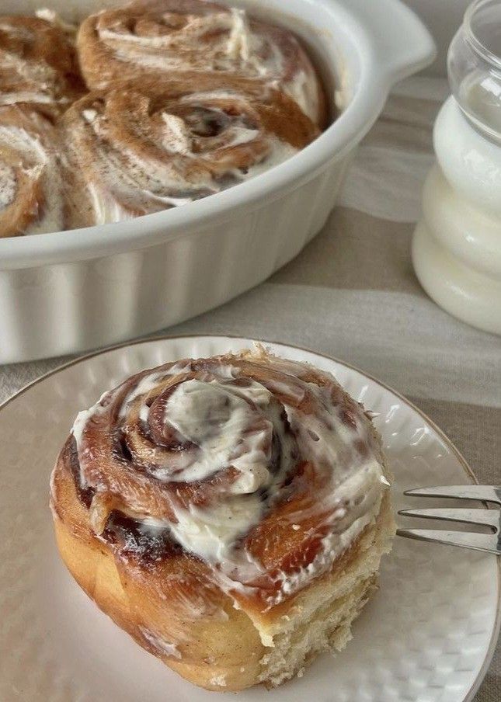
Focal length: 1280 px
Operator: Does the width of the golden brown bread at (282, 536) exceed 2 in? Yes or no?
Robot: Yes
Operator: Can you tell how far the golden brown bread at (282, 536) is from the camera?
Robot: ~12.5 in
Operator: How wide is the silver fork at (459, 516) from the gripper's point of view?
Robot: ~0.7 in
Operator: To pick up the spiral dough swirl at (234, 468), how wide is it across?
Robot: ~3.2 in
